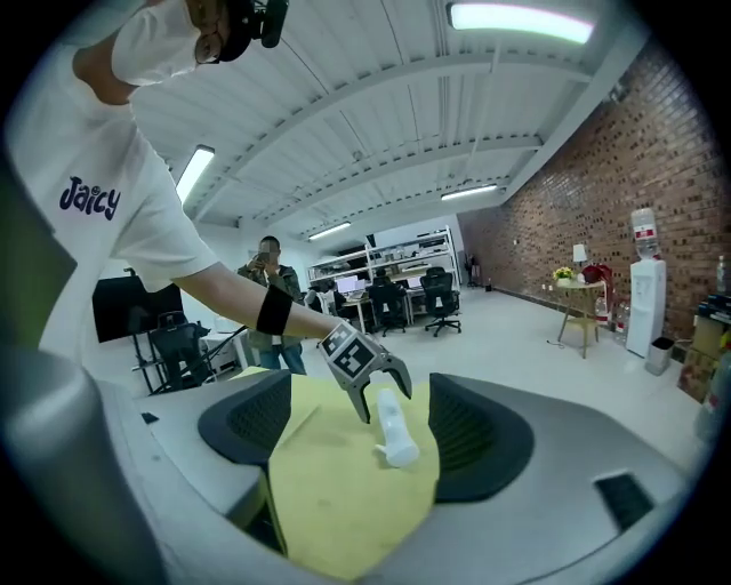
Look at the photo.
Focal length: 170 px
Estimate the real-world distance between pixel (500, 366) and pixel (307, 400). A rough figure will do.
1.8 metres
Compute the depth of pixel (307, 400) in camera coordinates. A rough figure will do.
0.5 metres
which one closer to camera, pixel (500, 366) or pixel (231, 351)?
pixel (500, 366)
Estimate the true distance between pixel (246, 150) and pixel (240, 176). A rough figure will do.
0.4 metres
